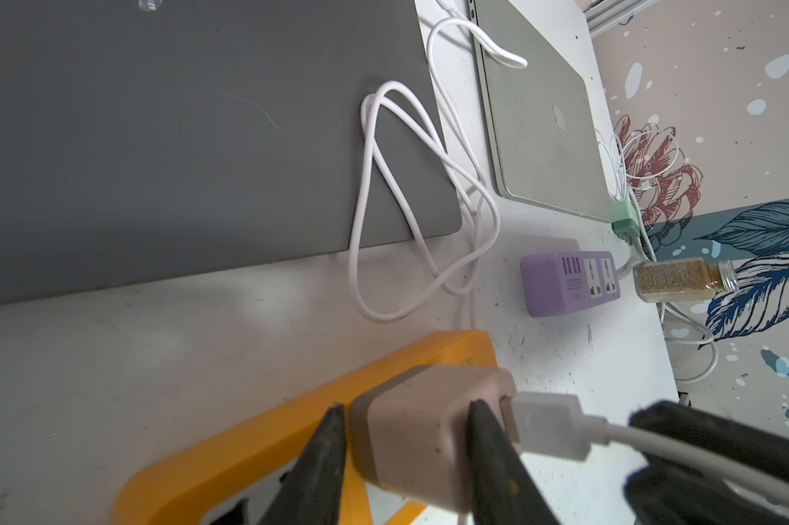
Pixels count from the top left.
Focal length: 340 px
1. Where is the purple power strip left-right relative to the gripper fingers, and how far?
For the purple power strip: 5.5 in right.
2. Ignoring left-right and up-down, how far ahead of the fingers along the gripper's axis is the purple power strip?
About 6.7 in.
